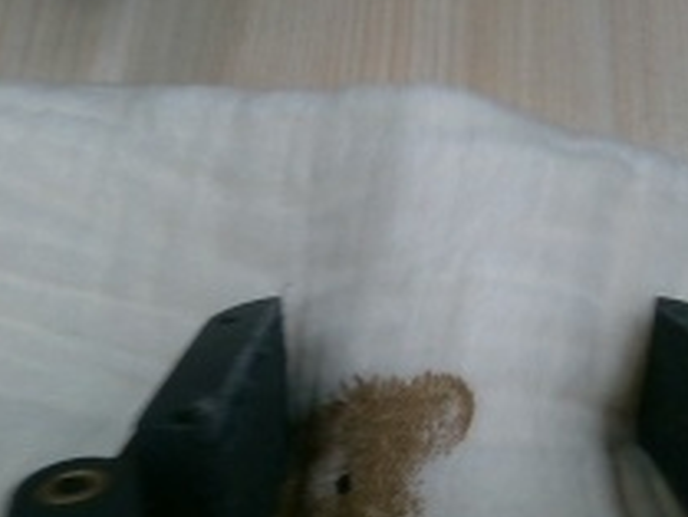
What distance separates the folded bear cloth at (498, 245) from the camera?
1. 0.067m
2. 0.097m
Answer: 2
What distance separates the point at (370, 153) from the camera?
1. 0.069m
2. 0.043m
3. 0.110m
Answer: 3
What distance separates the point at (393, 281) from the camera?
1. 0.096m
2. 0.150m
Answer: 1
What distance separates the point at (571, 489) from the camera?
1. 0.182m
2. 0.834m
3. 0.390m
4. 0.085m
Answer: 4
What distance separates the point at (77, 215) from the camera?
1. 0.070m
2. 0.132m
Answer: 2
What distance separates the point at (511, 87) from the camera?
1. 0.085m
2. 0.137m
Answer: 2
